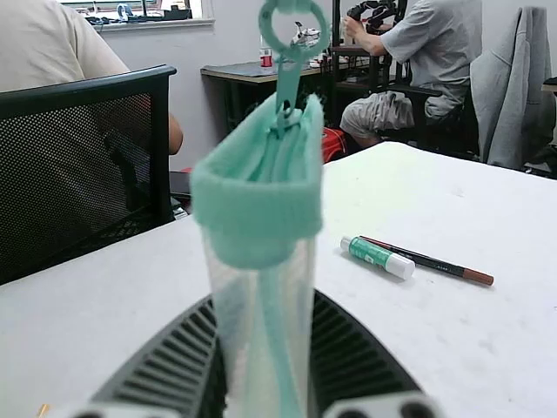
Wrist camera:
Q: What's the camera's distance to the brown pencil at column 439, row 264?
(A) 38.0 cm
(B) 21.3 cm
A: A
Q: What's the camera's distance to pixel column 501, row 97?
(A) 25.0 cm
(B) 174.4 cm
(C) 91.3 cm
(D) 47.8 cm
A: B
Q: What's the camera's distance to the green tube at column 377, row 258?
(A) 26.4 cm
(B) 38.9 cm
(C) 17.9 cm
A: B
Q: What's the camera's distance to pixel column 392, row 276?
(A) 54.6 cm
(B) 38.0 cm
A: B
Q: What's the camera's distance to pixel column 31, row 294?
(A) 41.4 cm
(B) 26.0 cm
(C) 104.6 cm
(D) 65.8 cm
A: A
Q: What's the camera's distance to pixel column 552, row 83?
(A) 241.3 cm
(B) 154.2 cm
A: B
